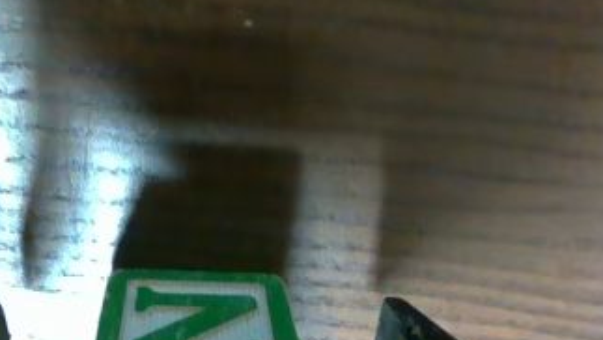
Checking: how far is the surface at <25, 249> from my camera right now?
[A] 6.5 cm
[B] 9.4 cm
[B]
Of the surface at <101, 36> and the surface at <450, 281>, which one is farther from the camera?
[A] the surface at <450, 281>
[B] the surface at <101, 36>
[A]
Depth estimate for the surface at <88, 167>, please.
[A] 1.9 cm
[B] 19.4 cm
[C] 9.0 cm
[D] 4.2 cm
[C]
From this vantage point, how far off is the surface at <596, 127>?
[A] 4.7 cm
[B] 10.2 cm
[B]
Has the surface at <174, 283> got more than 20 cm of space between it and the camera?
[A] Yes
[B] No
[B]
